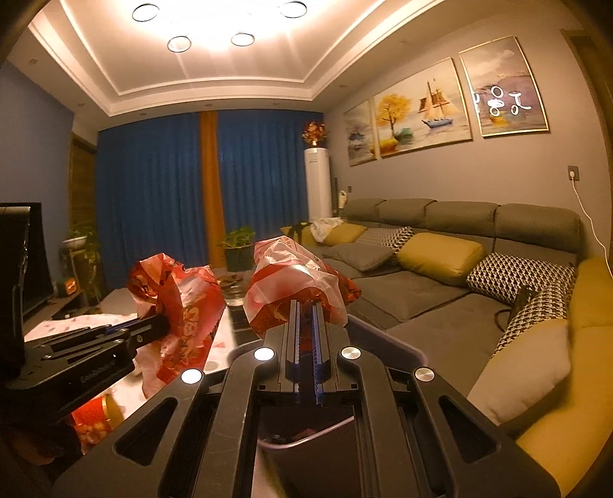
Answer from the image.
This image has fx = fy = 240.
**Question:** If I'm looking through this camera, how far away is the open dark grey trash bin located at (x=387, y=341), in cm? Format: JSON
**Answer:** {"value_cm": 30.6}

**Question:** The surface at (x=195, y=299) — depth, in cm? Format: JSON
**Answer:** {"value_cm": 17.1}

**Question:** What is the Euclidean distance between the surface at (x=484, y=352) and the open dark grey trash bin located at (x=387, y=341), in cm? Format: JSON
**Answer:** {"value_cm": 60.5}

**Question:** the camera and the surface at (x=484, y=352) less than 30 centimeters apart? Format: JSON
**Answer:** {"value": false}

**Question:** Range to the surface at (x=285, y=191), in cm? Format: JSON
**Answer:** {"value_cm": 334.7}

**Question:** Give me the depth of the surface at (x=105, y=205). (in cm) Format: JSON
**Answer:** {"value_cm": 236.7}

